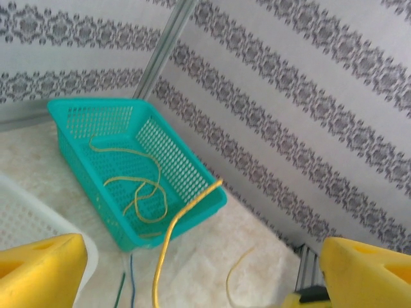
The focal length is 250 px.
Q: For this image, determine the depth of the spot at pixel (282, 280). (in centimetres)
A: Maybe 62.2 cm.
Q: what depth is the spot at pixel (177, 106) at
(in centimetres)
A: About 84.1 cm.
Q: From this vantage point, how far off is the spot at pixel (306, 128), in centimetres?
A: The camera is 67.6 cm from the spot at pixel (306, 128).
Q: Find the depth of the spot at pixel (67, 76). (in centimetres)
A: Roughly 59.1 cm from the viewpoint.
